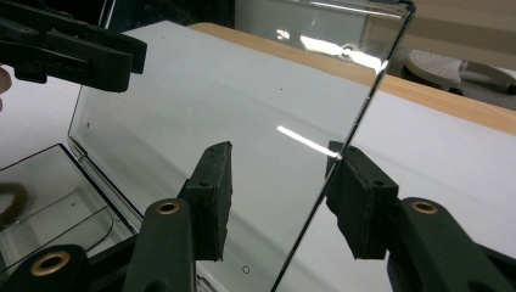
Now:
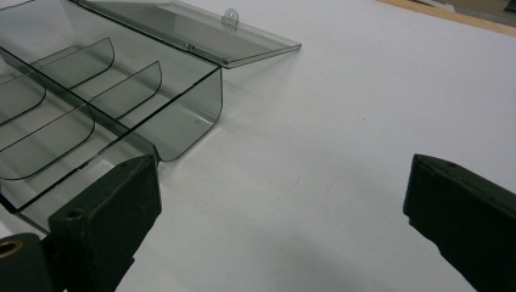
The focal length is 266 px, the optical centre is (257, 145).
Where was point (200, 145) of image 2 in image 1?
out of view
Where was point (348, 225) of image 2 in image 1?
out of view
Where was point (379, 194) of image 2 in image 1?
out of view
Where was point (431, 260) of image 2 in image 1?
out of view
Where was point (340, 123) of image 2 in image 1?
out of view
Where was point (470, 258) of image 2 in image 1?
on the gripper
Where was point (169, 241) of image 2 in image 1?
out of view
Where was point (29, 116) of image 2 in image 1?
out of view
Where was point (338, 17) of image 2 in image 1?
[408, 147]
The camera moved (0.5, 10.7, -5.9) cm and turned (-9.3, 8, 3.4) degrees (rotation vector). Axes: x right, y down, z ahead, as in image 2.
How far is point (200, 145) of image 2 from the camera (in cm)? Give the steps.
Same point in image 1: out of view, so can't triangulate
Depth by eye ≈ 17.8 cm
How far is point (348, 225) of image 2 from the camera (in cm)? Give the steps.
Same point in image 1: out of view, so can't triangulate
Depth by eye ≈ 14.5 cm
